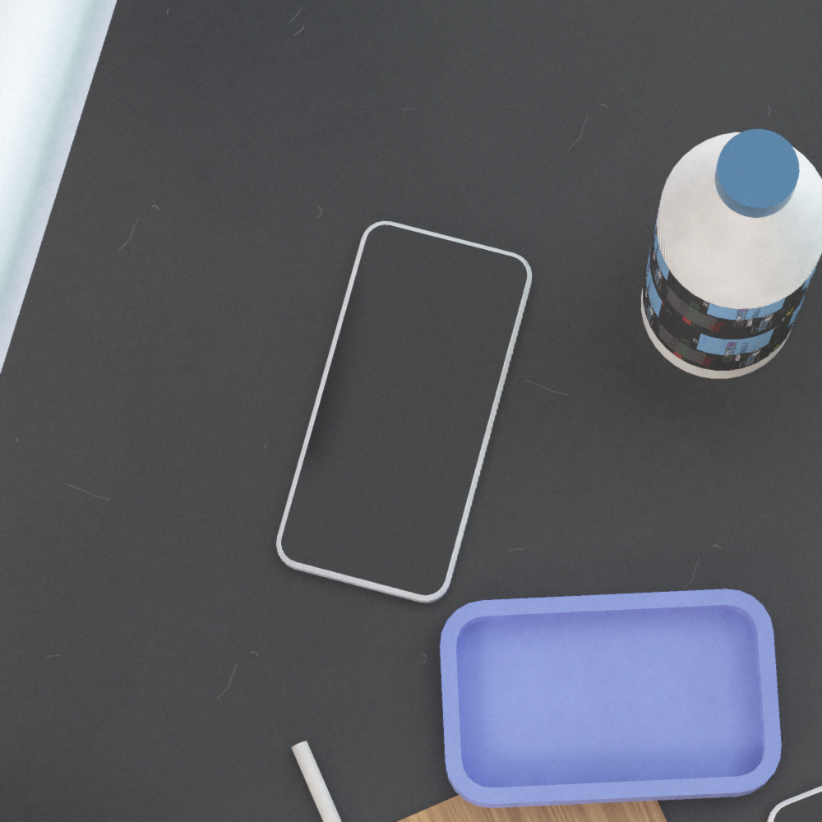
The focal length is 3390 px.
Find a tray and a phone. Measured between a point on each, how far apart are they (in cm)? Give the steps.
Tray: at (609, 698), depth: about 138.5 cm
Phone: at (404, 412), depth: about 140.9 cm
Offset across the image: about 14.4 cm
Depth offset = 140.9 - 138.5 = 2.4 cm
Straight-line distance = sqrt(offset across the image^2 + depth offset^2) = sqrt(14.4^2 + 2.4^2) = 14.6 cm
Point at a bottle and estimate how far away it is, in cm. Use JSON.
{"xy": [731, 253], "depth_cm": 126.7}
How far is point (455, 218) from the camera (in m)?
1.436
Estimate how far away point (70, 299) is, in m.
1.430
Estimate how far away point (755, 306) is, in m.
1.301
